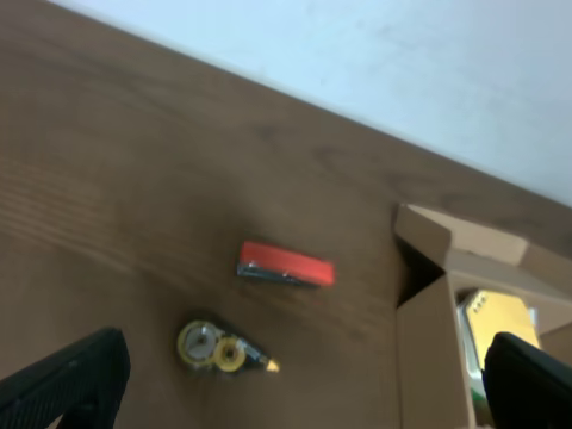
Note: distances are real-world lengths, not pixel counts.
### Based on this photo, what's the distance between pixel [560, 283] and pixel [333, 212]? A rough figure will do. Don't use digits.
two hundred eighty-five millimetres

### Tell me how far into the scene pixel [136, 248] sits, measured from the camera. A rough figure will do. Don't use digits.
three hundred ninety-two millimetres

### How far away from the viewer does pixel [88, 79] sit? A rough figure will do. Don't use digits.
four hundred ninety-six millimetres

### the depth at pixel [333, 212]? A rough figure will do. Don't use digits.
four hundred ninety-three millimetres

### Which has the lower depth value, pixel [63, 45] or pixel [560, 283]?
pixel [560, 283]

